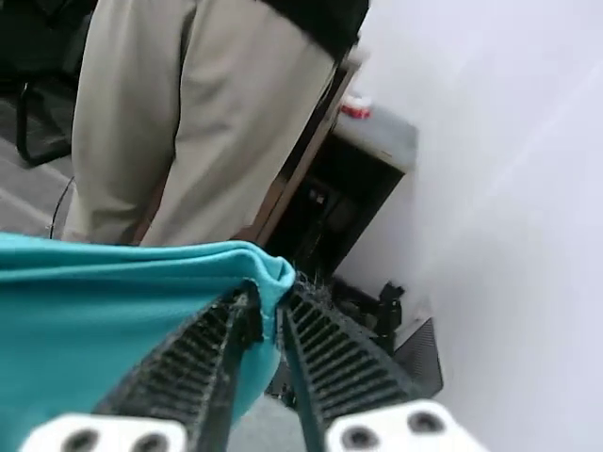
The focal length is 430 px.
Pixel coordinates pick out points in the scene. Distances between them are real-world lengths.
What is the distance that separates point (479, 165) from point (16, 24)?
5.259 ft

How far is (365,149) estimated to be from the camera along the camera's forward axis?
1183mm

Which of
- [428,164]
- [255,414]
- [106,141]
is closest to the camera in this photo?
[255,414]

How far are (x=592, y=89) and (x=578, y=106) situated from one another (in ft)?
0.180

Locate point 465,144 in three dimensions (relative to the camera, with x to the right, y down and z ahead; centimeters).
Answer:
(56.0, -24.9, 141.1)

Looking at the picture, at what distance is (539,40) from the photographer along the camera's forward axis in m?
1.282

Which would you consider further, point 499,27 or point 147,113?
point 499,27

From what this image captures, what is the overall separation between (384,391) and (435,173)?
146.3 cm

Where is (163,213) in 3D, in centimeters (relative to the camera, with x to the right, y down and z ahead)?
(-22.0, -1.2, 71.3)

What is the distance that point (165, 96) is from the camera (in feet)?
2.060

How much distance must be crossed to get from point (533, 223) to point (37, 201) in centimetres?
137.8

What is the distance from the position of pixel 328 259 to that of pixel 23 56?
3.768ft

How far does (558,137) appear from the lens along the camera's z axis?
1.208 metres

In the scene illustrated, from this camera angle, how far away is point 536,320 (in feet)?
2.812

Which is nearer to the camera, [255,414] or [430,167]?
[255,414]

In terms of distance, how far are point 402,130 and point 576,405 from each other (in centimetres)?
91.1

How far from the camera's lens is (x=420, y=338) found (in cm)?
115.5

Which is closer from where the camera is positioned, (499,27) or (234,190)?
(234,190)

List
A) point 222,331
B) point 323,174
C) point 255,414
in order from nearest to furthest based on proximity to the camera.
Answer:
1. point 222,331
2. point 255,414
3. point 323,174

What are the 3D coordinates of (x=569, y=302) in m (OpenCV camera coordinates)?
(0.519, 0.156, 0.813)

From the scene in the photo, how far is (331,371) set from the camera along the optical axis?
9.2cm

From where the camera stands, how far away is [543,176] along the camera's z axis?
1.152 m

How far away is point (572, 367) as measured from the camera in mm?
717
